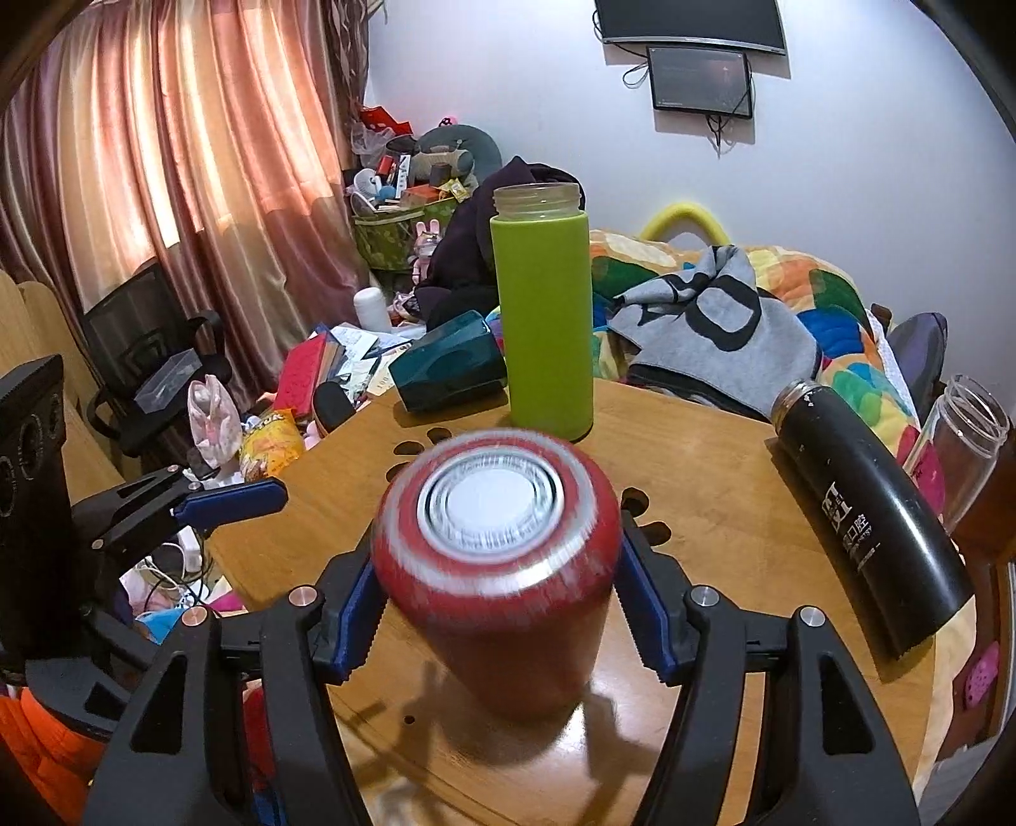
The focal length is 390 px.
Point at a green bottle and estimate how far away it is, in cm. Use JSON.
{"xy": [538, 227], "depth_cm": 19.8}
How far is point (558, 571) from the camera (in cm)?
7.1
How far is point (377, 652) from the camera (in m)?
0.17
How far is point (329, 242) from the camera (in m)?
1.60
